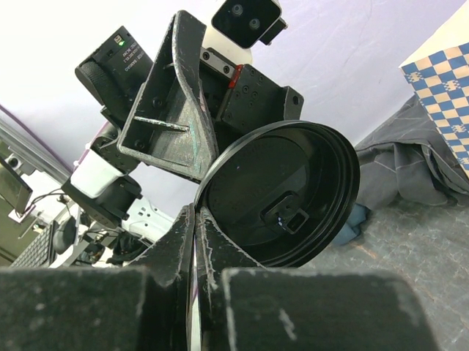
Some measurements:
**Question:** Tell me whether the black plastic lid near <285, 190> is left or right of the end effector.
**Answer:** Right

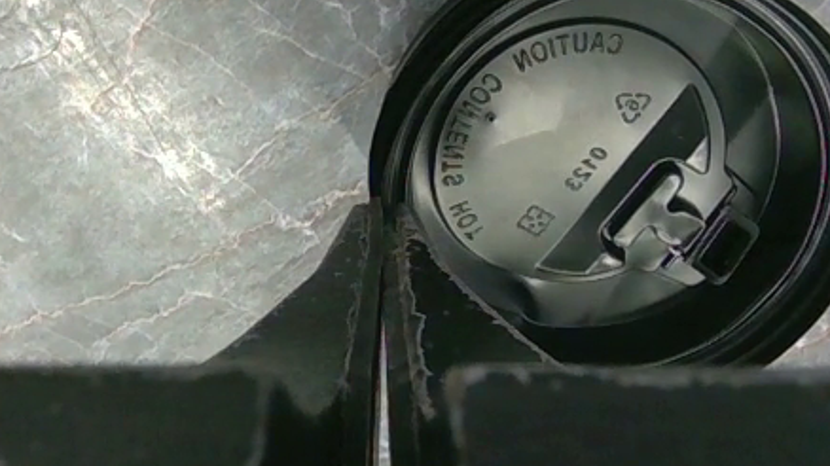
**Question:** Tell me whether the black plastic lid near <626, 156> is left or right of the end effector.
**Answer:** Right

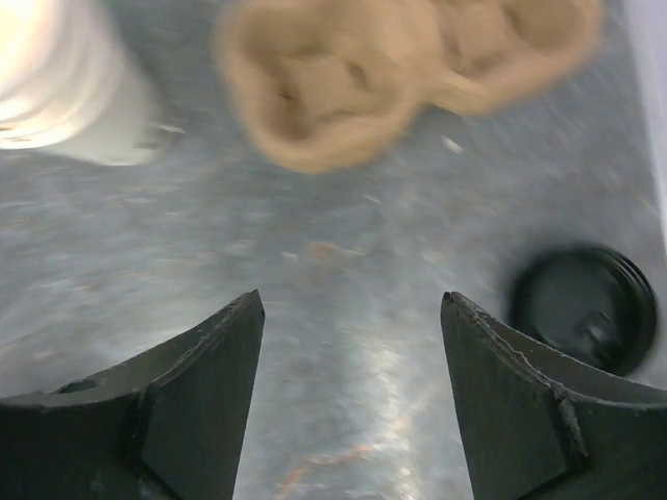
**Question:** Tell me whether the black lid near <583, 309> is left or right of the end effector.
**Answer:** Right

